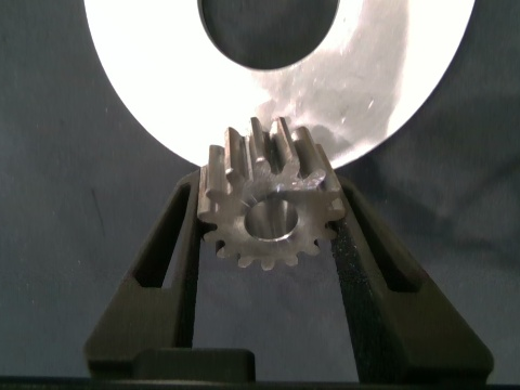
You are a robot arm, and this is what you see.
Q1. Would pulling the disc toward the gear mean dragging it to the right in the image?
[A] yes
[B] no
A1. [B]

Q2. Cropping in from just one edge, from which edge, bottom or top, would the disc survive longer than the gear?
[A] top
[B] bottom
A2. [B]

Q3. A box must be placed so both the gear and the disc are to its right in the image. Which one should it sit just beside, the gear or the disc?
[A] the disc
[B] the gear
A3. [B]

